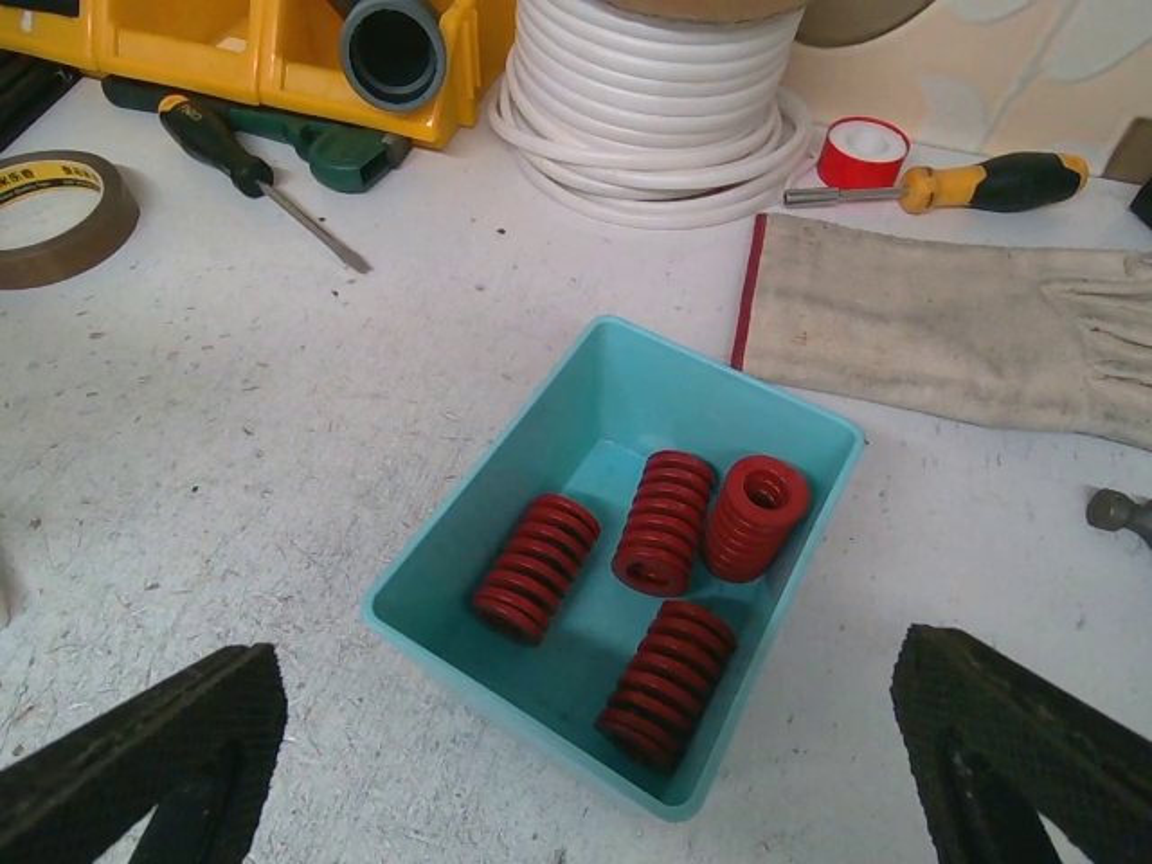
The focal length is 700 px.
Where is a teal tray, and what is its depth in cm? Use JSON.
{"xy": [477, 477], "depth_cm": 23.0}
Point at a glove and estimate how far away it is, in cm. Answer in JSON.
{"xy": [954, 324], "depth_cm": 34.2}
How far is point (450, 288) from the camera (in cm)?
37.7
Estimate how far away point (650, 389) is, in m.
0.285
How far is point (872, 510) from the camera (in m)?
0.305
